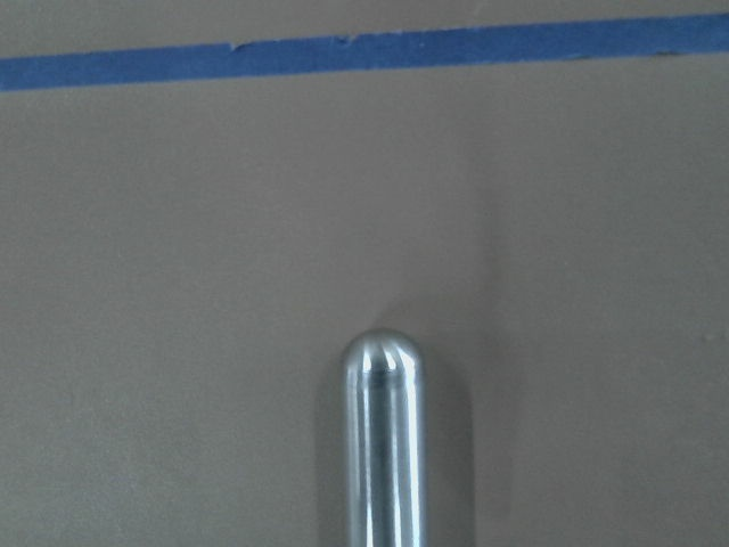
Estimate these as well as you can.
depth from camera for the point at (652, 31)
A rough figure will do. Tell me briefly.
Around 143 mm.
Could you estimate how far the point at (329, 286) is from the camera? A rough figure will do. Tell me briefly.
Close to 163 mm.
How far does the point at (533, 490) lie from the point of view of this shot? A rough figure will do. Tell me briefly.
Approximately 164 mm.
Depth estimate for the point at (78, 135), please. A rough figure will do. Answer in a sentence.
I'd estimate 166 mm.
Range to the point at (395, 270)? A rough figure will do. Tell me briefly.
About 160 mm.
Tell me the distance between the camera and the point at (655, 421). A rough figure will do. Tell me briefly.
157 mm or so.
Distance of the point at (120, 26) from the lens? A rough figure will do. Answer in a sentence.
I'd estimate 160 mm.
